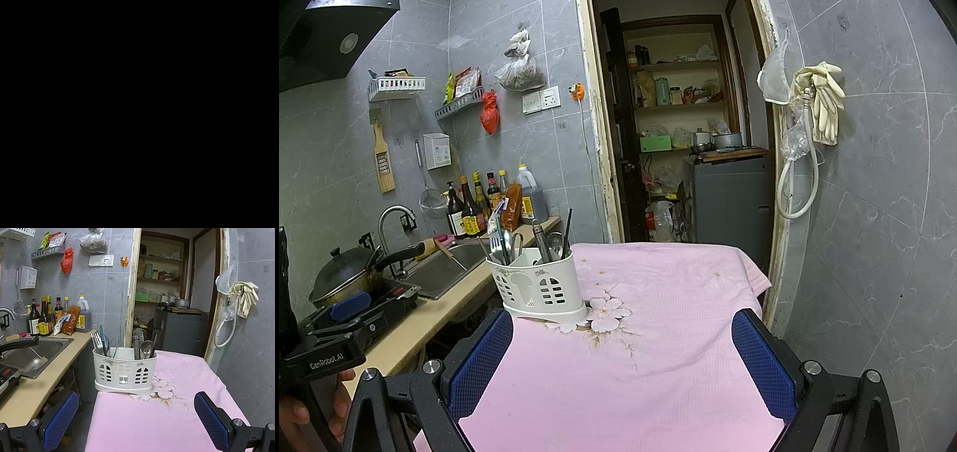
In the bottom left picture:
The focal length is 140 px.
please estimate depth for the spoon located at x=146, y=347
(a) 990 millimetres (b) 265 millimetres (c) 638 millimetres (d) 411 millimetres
d
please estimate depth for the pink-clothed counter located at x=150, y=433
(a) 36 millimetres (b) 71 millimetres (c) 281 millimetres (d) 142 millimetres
c
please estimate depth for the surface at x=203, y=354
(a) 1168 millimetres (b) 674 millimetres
a
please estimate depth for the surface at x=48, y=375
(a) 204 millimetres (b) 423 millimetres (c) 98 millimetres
b
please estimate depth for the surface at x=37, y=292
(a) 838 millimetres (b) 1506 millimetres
a
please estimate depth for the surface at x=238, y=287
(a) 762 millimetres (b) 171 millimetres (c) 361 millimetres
a
